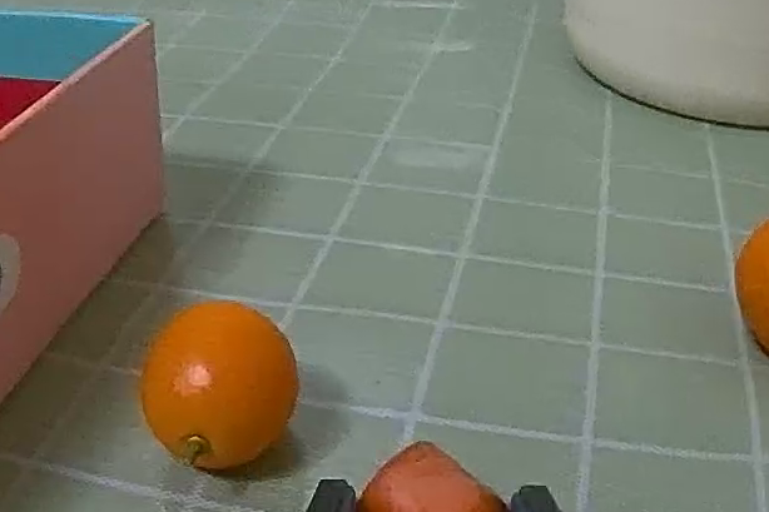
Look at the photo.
If this photo were mirrored side-to-side, on which side of centre would the orange at x=217, y=392 be: left or right?
right
Suppose the picture is shown in a mirror. Does the orange at x=217, y=392 then appear on the left?
no
